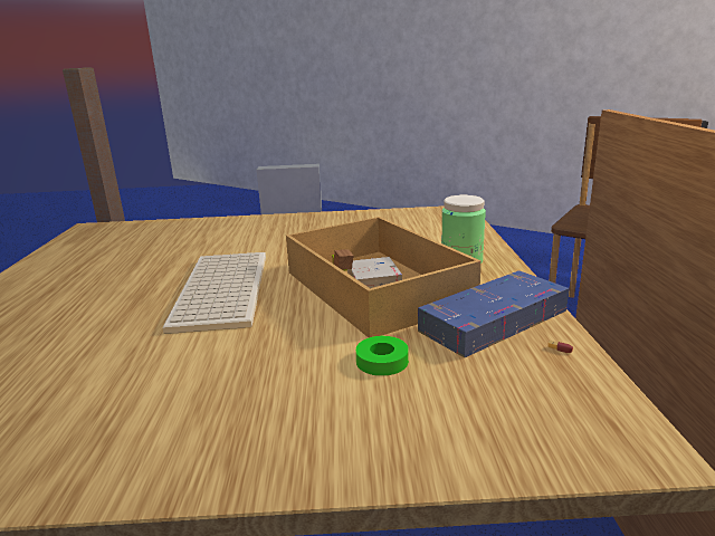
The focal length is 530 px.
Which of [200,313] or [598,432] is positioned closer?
[598,432]

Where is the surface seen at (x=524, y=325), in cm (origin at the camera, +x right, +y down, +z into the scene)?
(23.7, 8.2, 75.9)

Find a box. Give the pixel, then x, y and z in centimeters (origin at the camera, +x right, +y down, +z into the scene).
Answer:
[492, 312], at (18.5, 6.1, 73.6)

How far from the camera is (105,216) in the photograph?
1776mm

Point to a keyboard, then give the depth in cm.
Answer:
(218, 294), 88.3 cm

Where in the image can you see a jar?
(464, 225)

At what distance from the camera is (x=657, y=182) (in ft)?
3.652

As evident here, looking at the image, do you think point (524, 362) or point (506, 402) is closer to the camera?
point (506, 402)

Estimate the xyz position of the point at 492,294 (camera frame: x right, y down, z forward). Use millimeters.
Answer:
(199, 39, 789)

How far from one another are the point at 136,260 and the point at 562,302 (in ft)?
2.689

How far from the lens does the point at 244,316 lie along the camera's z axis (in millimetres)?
805

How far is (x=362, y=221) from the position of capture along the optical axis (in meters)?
1.041

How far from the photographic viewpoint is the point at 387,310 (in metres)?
0.757

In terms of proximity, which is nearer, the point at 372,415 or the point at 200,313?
the point at 372,415

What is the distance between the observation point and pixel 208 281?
0.933 meters

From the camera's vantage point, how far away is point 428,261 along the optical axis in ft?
3.065

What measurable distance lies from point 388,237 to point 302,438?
543 millimetres

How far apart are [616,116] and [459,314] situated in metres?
0.828

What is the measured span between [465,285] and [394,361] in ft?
0.696

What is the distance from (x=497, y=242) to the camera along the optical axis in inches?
43.88
